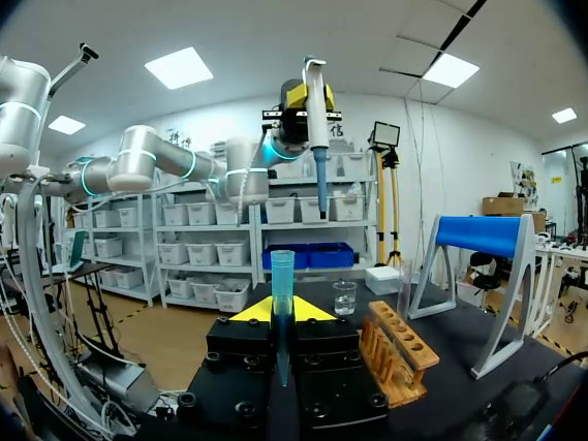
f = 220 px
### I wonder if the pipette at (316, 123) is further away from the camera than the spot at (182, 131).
No

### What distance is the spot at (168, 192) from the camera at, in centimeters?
210.4 cm

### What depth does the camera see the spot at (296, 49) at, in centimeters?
165.0 cm

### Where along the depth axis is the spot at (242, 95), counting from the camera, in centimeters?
249.0 cm

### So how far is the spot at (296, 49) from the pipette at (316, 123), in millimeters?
2097 mm

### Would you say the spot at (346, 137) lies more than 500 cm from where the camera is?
No

